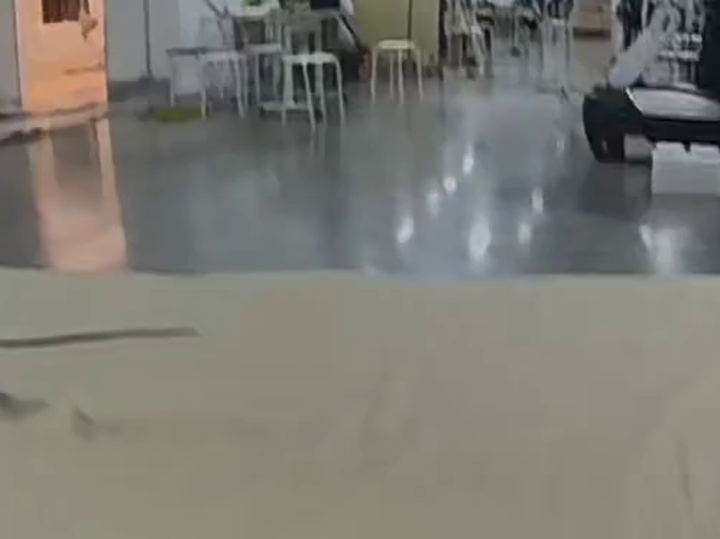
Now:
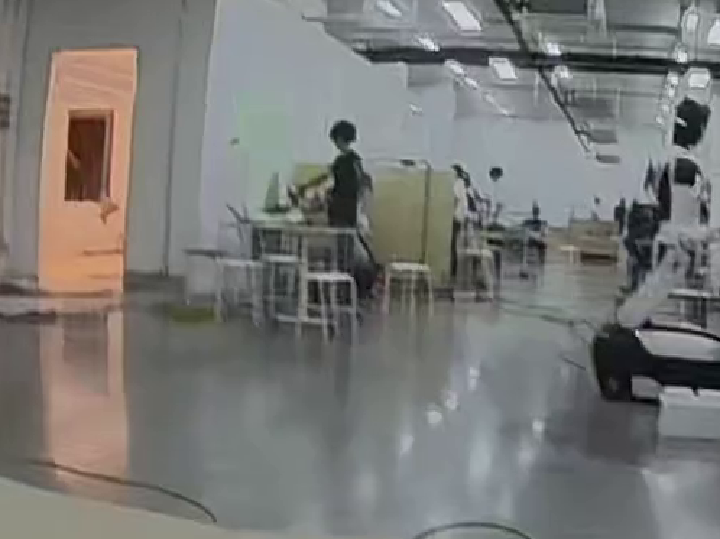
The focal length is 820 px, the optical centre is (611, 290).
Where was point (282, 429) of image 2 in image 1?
[276, 215]
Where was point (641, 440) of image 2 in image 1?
[634, 198]
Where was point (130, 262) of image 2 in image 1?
[113, 72]
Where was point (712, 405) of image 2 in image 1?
[704, 161]
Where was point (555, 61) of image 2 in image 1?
out of view
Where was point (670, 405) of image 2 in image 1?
[662, 163]
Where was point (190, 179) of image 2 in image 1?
out of view
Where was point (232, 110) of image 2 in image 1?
out of view
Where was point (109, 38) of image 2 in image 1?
out of view
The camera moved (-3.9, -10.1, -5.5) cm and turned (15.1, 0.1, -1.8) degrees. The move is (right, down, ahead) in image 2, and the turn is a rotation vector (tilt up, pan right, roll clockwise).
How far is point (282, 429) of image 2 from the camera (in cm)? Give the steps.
In image 1: (276, 215)
Lens distortion: too large to triangulate
Depth by eye ≈ 320.6 cm
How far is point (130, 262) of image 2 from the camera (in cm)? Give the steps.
In image 1: (113, 72)
Lens distortion: too large to triangulate
Depth by eye ≈ 657.3 cm
